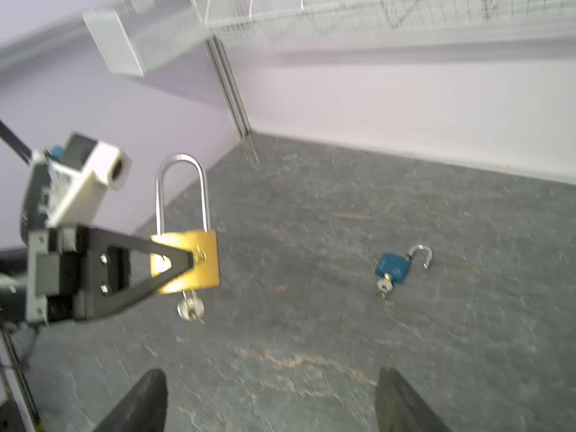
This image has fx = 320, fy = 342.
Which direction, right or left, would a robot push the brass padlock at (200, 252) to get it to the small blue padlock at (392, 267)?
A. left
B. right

B. right

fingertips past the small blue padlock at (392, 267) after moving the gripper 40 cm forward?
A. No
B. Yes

B. Yes

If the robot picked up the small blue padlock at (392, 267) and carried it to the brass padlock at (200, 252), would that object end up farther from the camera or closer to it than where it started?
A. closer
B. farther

A. closer

